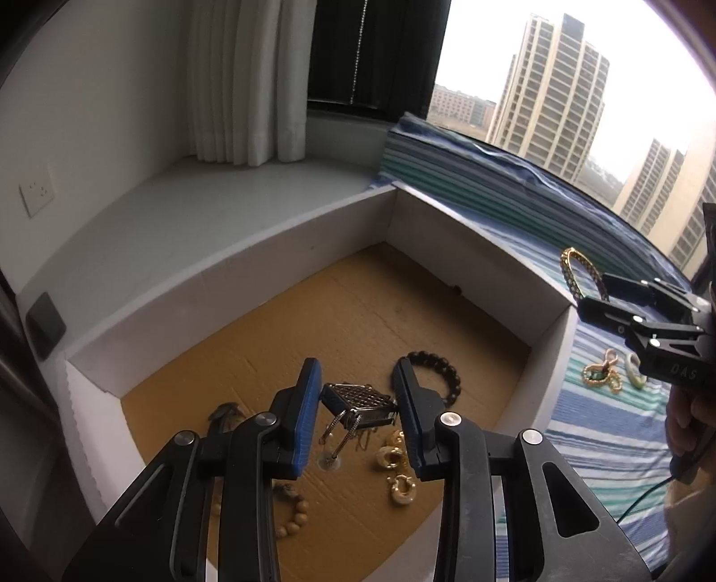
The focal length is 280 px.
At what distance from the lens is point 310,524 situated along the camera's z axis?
171 millimetres

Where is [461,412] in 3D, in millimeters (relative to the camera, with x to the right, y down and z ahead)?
(110, 122, 257)

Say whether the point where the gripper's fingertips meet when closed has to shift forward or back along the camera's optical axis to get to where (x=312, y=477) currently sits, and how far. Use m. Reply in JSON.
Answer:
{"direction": "forward", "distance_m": 0.070}

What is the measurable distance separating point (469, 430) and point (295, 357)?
0.762ft

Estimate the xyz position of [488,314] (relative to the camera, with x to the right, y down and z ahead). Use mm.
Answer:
(185, 25, 355)

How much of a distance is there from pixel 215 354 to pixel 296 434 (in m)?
0.236

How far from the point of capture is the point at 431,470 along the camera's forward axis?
0.065 m

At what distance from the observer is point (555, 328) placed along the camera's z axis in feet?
0.862

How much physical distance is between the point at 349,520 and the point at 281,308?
241 millimetres

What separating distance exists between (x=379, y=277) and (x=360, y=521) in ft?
0.967

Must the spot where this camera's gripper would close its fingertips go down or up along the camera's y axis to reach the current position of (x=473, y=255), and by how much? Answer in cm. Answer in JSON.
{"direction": "up", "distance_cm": 8.7}

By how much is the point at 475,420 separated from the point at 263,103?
2.315ft

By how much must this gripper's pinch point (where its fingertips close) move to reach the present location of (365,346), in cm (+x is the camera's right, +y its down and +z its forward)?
(1.1, 2.0, 16.9)

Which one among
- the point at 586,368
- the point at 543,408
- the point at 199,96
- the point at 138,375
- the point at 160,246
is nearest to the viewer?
the point at 543,408

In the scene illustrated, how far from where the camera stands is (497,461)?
0.062 meters

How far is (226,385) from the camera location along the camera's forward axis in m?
0.246

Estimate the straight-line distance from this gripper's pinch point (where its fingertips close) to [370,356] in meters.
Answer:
0.165

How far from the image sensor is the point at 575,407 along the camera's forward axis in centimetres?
26.6

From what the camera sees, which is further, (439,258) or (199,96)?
(199,96)

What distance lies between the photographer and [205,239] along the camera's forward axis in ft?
1.326

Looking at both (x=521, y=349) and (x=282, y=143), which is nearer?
(x=521, y=349)

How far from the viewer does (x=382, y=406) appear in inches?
4.45

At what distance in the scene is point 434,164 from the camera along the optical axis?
560 mm

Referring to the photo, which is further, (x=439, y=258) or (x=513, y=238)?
(x=513, y=238)

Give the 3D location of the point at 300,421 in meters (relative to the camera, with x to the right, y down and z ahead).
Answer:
(-0.017, 0.039, 0.077)

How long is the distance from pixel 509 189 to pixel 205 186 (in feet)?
2.262

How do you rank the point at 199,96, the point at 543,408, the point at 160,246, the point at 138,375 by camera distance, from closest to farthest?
the point at 543,408 < the point at 138,375 < the point at 160,246 < the point at 199,96
